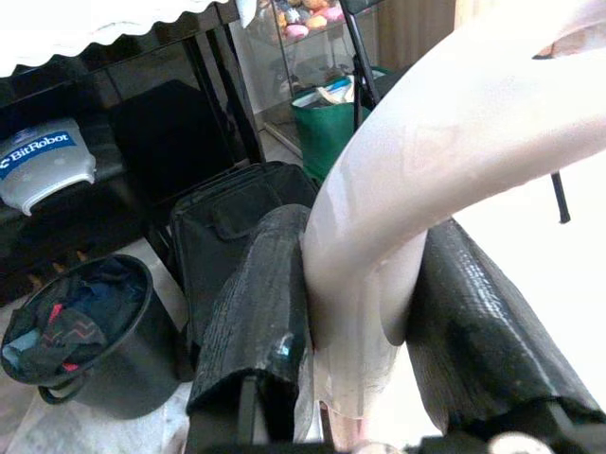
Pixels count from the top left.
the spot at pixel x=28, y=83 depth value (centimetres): 65.5
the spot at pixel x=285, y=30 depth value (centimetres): 117.6
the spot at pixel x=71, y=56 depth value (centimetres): 65.4
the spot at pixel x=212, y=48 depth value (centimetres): 86.3
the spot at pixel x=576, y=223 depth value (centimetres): 95.5
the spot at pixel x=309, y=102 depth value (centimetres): 121.7
